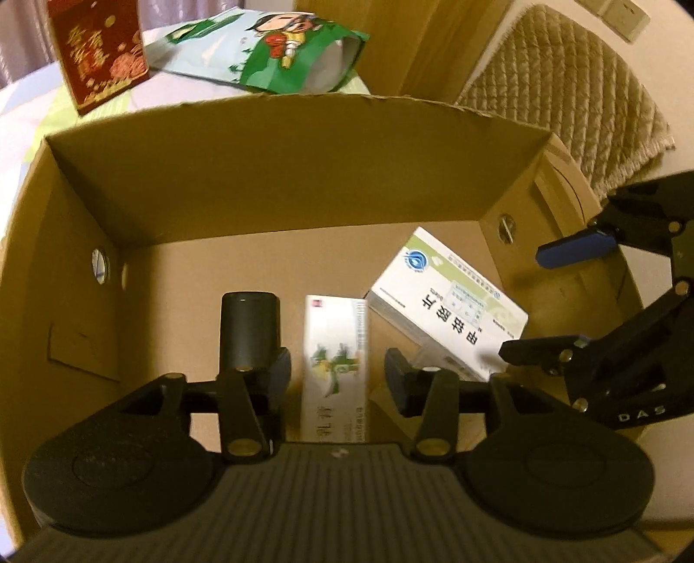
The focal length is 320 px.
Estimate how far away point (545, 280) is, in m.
0.21
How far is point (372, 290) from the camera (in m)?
0.21
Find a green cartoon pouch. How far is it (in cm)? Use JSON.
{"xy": [276, 51], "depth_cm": 27.1}
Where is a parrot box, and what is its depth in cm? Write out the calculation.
Location: (336, 344)
Opposite edges: (304, 368), (366, 370)
Apparent size = √((366 - 304)² + (370 - 368)²) = 62 px
Physical size ≈ 3.8 cm
Distance = focal length × physical size / apparent size = 320 × 3.8 / 62 = 19.6 cm
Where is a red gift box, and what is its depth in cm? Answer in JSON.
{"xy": [114, 61], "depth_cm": 23.8}
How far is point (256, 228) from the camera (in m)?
0.24
